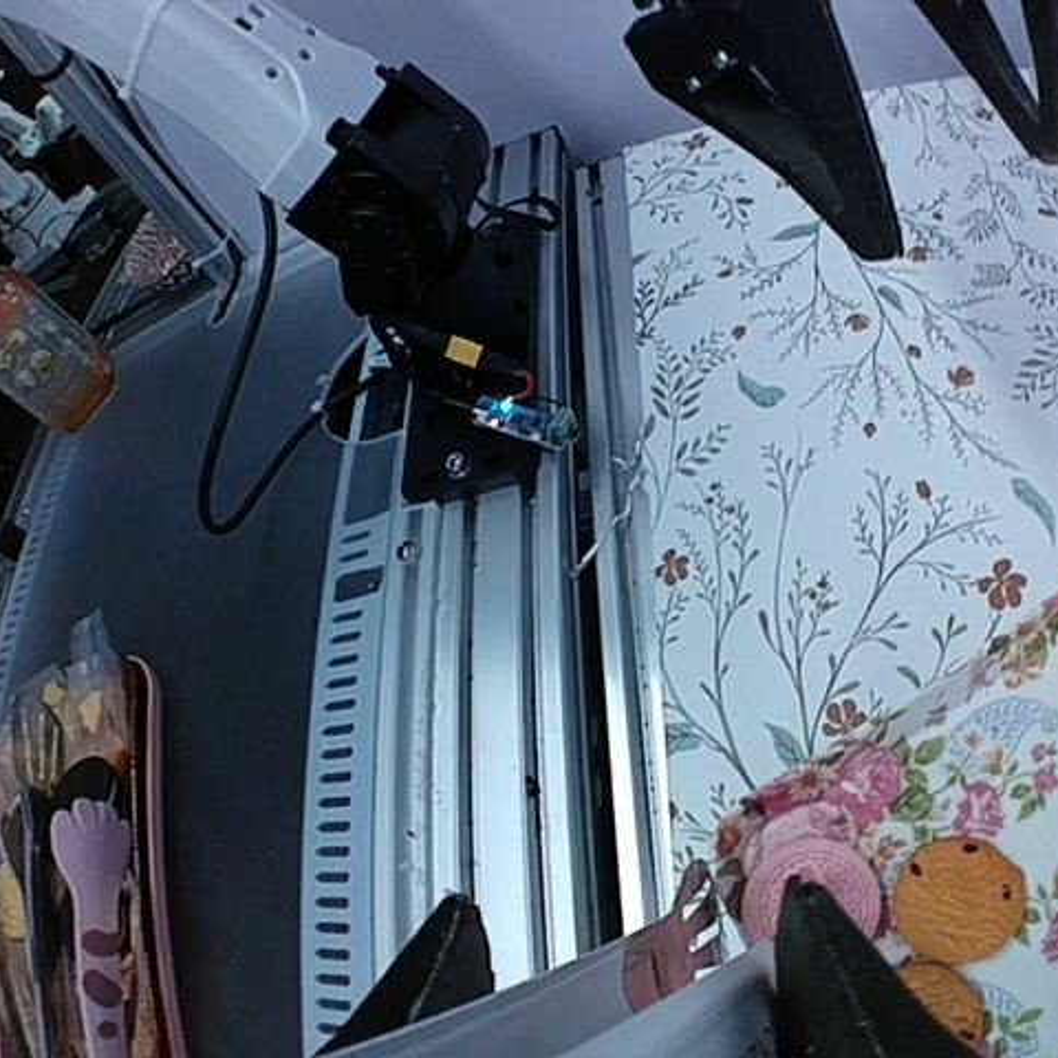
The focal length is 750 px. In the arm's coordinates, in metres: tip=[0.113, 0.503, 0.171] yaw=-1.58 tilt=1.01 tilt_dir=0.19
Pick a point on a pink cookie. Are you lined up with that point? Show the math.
Pink cookie: pixel (845, 865)
Where the gripper would land if lowered vertically: (788, 913)
Gap right in the image ~ 0.021 m
Gap up in the image ~ 0.014 m
Image right, in the arm's axes = (cos(yaw), sin(yaw)) = (cos(-1.58), sin(-1.58)) = (-0.009, -1.000)
Image up, in the arm's axes = (-sin(yaw), cos(yaw)) = (1.000, -0.009)
Move = gap right * image right + gap up * image up = 0.021 * (-0.009, -1.000) + 0.014 * (1.000, -0.009) = (0.014, -0.021) m
Goal = tip + move = (0.113, 0.503) + (0.014, -0.021) = (0.127, 0.482) m
Length of the move = sqrt(0.014**2 + (-0.021)**2) = 0.025 m
Lined up (within 0.02 m)? 0.025 >= 0.02, so no
